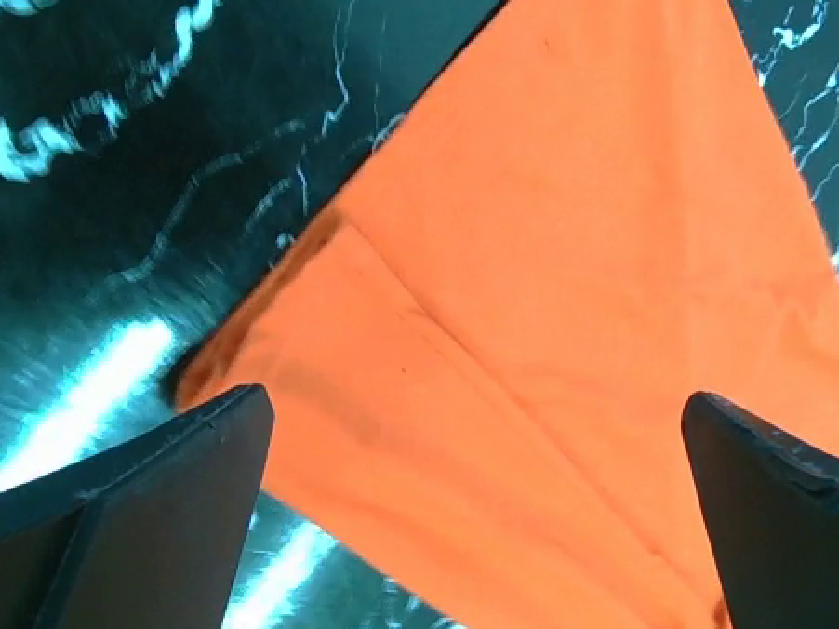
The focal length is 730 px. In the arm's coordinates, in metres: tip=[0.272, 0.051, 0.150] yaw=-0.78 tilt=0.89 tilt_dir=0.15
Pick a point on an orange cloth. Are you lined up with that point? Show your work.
Orange cloth: at (581, 240)
Going straight down, the gripper lands at: (249, 304)
Gap right in the image ≈ 0.163 m
Gap up in the image ≈ 0.015 m
Image right, in the arm's axes = (cos(yaw), sin(yaw)) = (cos(-0.78), sin(-0.78)) = (0.711, -0.703)
Image up, in the arm's axes = (-sin(yaw), cos(yaw)) = (0.703, 0.711)
Move = gap right × image right + gap up × image up = 0.163 × (0.711, -0.703) + 0.015 × (0.703, 0.711) = (0.126, -0.104) m
New position = tip + move = (0.272, 0.051) + (0.126, -0.104) = (0.398, -0.053) m
Length of the move = √(0.126² + (-0.104)²) = 0.163 m
Lined up (within 0.02 m)? 0.163 ≥ 0.02, so no
